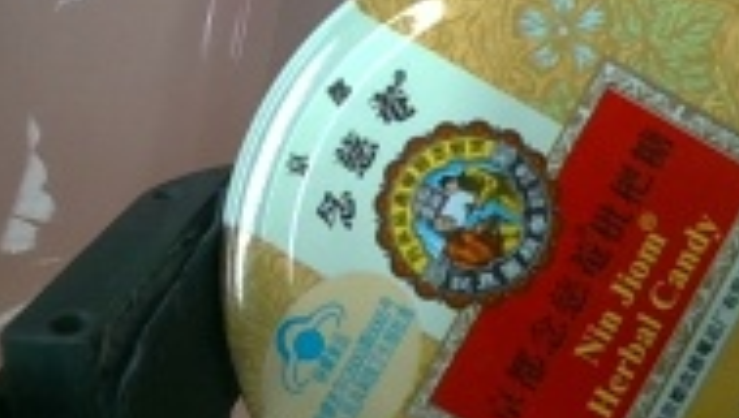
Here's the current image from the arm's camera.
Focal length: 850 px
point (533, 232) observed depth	0.079 m
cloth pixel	not in this picture
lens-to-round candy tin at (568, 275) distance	0.079 m
